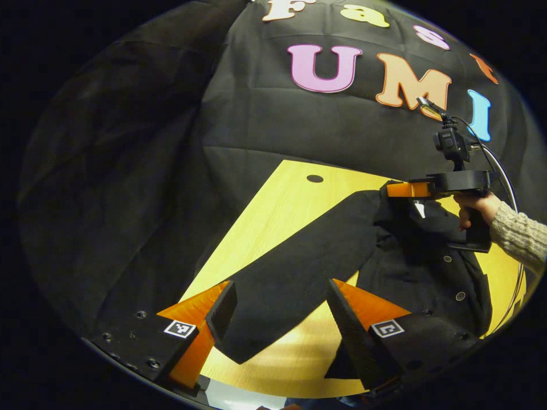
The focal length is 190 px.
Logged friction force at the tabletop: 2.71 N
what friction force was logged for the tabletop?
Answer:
2.71 N
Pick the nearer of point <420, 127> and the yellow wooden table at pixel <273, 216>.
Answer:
It's the yellow wooden table at pixel <273, 216>.
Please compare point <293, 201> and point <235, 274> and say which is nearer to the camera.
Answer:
Pretty sure it's point <235, 274>.
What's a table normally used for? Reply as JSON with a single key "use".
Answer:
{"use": "holding things at a convenient height for working or eating"}
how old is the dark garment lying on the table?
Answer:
Can't tell from a photo.
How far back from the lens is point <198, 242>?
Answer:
I'd say 0.797 metres.
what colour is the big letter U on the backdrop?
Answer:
The letter U is pink-purple.
